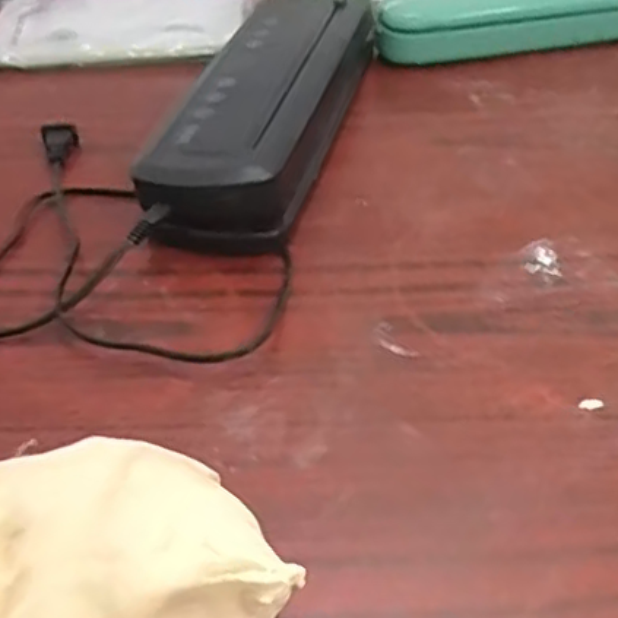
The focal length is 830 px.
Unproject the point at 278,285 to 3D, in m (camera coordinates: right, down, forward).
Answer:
(-0.020, -0.015, 0.534)

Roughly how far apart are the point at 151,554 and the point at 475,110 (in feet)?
1.63

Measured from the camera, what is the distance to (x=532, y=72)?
749 millimetres

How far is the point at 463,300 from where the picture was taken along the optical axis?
1.717 feet

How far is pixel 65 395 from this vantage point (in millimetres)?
473

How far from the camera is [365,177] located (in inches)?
24.56

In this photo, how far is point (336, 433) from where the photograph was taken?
45.0 cm

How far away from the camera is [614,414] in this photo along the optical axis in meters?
0.45

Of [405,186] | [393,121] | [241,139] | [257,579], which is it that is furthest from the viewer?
[393,121]

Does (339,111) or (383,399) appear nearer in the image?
(383,399)

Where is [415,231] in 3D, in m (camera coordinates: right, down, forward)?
(0.075, -0.054, 0.575)

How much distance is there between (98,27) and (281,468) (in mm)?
532

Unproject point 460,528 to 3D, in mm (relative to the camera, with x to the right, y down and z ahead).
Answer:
(74, 107, 404)

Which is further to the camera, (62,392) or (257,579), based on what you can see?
(62,392)

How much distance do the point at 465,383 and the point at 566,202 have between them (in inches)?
7.73

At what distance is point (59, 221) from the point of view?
59.1 cm

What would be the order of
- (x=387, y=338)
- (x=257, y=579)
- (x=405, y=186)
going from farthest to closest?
(x=405, y=186), (x=387, y=338), (x=257, y=579)

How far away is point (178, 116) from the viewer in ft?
1.91

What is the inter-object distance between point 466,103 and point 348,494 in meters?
0.41

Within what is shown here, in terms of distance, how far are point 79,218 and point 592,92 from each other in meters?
0.45

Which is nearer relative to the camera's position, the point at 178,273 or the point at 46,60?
the point at 178,273

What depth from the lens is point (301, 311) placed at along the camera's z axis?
51.6 centimetres

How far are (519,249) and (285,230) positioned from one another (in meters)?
0.16
